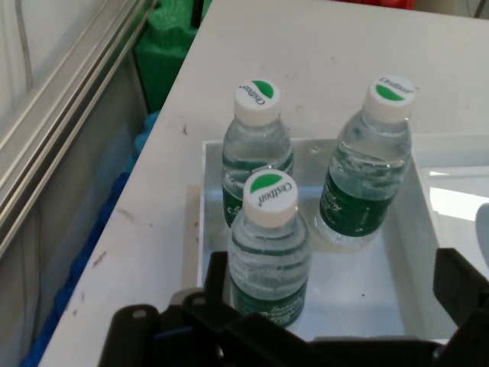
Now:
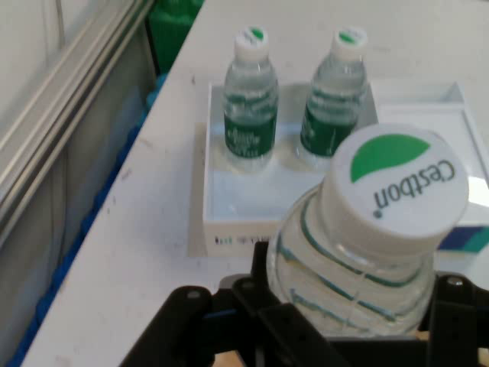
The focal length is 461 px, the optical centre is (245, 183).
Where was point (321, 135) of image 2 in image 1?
[349, 212]
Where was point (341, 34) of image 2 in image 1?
[379, 88]
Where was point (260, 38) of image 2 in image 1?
[270, 95]
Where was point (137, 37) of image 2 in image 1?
[124, 68]
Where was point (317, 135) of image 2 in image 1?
[344, 212]
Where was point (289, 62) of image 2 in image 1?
[300, 104]
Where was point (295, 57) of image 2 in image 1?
[306, 99]
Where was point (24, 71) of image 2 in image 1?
out of view
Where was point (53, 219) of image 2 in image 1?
[25, 287]
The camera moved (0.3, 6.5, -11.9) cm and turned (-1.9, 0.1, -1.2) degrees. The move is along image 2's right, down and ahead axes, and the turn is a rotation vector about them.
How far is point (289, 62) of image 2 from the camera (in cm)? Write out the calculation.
Same point in image 1: (300, 104)
Lens distortion: small
Corrected for the turn = (300, 104) rotated by (1.9, -0.1, 1.2) degrees = (301, 89)
Parallax in y = 89 - 62 = 27 px
Pixels from centre = 89 - 183 = -94 px
Depth = (focal length * move down - pixels from centre * move ahead) / parallax = (461 * 6.5 - (-94) * (-11.9)) / 27 = (2996.5 - 1118.6) / 27 = 1877.9 / 27 = 69.6 cm
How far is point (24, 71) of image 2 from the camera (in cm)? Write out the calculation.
Same point in image 1: out of view, so can't triangulate
Depth ≈ 68.9 cm
